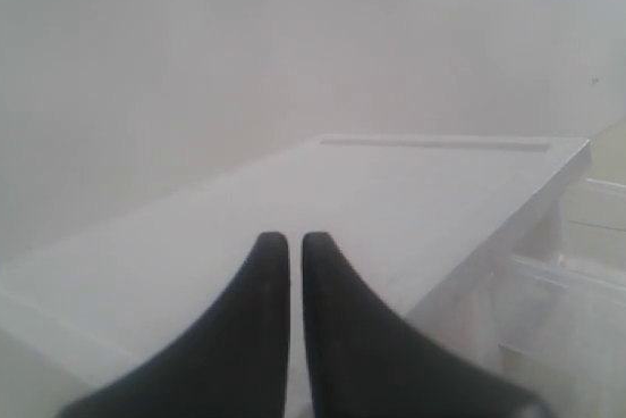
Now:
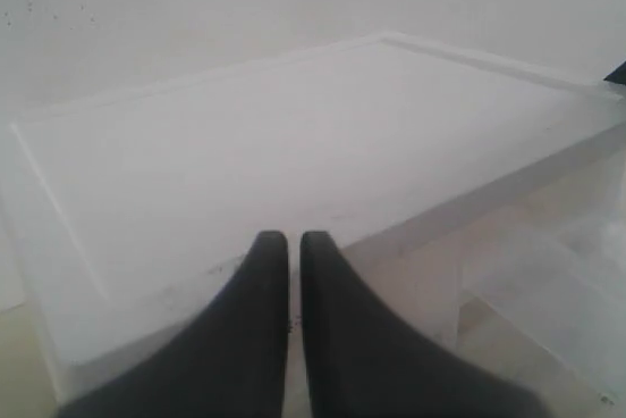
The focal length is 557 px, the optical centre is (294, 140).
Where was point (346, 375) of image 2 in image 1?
on the gripper
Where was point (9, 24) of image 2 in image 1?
out of view
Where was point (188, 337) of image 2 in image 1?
on the gripper
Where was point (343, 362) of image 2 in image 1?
on the gripper
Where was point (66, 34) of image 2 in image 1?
out of view
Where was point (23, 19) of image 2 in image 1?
out of view
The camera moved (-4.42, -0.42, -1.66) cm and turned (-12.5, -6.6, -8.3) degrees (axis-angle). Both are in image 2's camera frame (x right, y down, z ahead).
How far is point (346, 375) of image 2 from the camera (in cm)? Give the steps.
In image 1: it moves with the camera, so can't triangulate
Depth ≈ 6.2 cm
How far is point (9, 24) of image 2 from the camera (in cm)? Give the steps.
In image 1: out of view, so can't triangulate
Depth ≈ 35.7 cm
